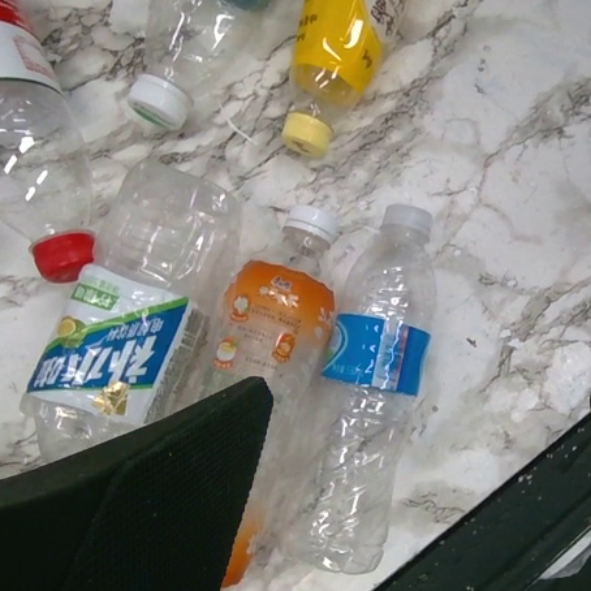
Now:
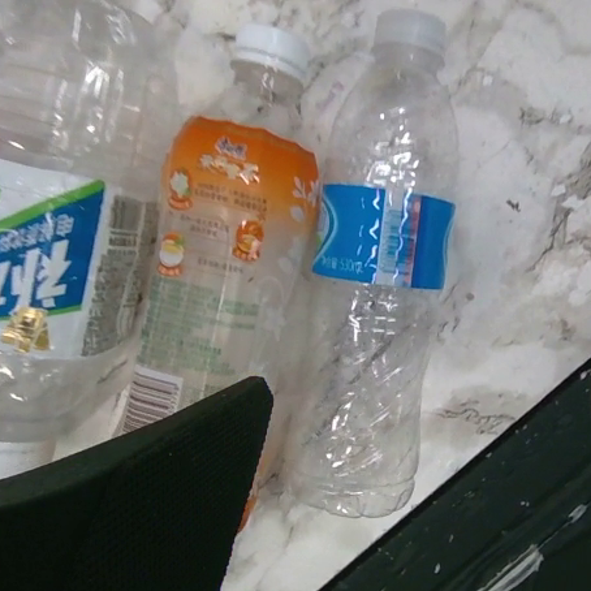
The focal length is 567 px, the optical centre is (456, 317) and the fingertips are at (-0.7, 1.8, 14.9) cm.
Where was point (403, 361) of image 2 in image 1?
[381, 450]
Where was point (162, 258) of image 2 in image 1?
[218, 355]
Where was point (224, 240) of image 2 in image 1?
[267, 345]
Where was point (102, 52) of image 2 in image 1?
[205, 215]
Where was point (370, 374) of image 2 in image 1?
[352, 462]
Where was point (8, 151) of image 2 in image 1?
[130, 273]
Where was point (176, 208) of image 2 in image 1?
[235, 321]
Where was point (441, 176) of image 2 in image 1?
[423, 314]
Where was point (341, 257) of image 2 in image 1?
[348, 364]
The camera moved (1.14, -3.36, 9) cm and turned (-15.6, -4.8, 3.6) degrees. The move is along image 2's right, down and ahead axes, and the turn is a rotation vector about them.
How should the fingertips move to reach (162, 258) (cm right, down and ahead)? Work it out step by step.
Same point in image 1: (218, 355)
Lens distortion: small
Corrected for the turn = (218, 355) rotated by (15.6, 4.8, -3.6) degrees = (267, 214)
Parallax in x = 267 − 162 = 105 px
Pixels from centre = 267 − 456 = -189 px
Depth = (focal length × move right − pixels from centre × move ahead) ÷ parallax = (567 × 1.14 − (-189) × 9) ÷ 105 = (646.38 − (-1701)) ÷ 105 = 2347.38 ÷ 105 = 22.4 cm
Right of the camera = (x − centre x) × depth ÷ focal length = (162 − 456) × 22.4 ÷ 567 = -11.6 cm
Down from the camera = (y − centre y) × depth ÷ focal length = (258 − 317) × 22.4 ÷ 567 = -2.3 cm
From the fingertips = (right, down, depth) − fingertips = (-11.6, -2.3, 22.4) − (-0.7, 1.8, 14.9) = (-10.9, -4.1, 7.5) cm
Is that point where the fingertips would close? no
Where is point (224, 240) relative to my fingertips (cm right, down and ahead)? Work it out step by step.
Same point in image 1: (267, 345)
Lens distortion: small
Corrected for the turn = (267, 345) rotated by (15.6, 4.8, -3.6) degrees = (313, 200)
Parallax in x = 313 − 224 = 89 px
Pixels from centre = 313 − 456 = -143 px
Depth = (focal length × move right − pixels from centre × move ahead) ÷ parallax = (567 × 1.14 − (-143) × 9) ÷ 89 = (646.38 − (-1287)) ÷ 89 = 1933.38 ÷ 89 = 21.7 cm
Right of the camera = (x − centre x) × depth ÷ focal length = (224 − 456) × 21.7 ÷ 567 = -8.9 cm
Down from the camera = (y − centre y) × depth ÷ focal length = (240 − 317) × 21.7 ÷ 567 = -2.9 cm
From the fingertips = (right, down, depth) − fingertips = (-8.9, -2.9, 21.7) − (-0.7, 1.8, 14.9) = (-8.2, -4.7, 6.8) cm
Is that point where the fingertips would close? no
